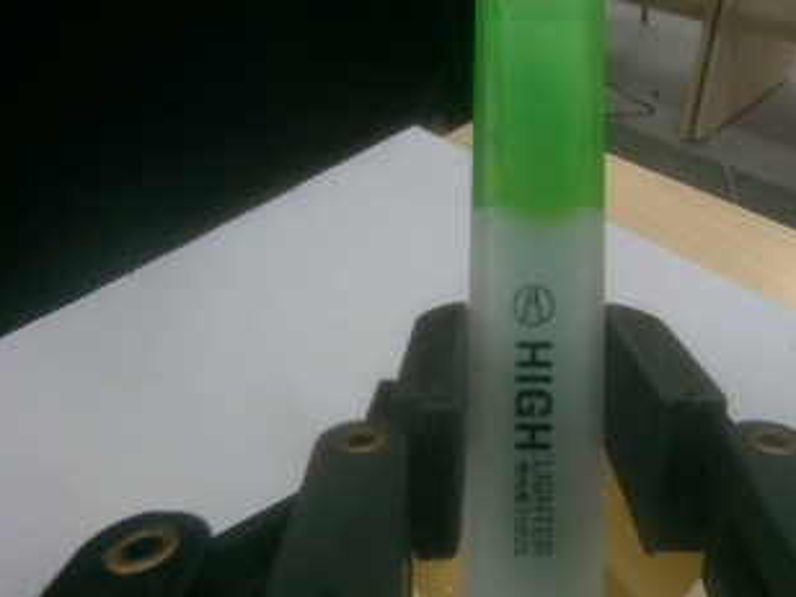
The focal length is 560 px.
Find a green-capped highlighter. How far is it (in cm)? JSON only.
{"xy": [538, 174], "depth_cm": 8.3}
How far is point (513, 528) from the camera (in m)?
0.081
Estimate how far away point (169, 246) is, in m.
0.421
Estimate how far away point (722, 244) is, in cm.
38.5
